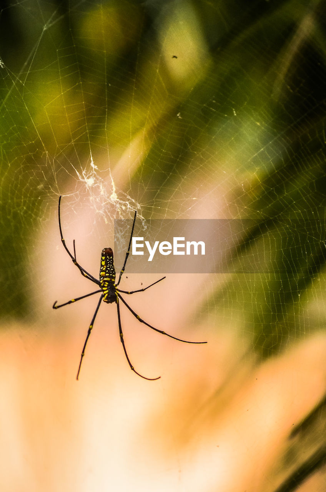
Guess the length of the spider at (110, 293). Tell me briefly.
It comes to about 130 mm.

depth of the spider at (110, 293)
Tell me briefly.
222 mm or so.

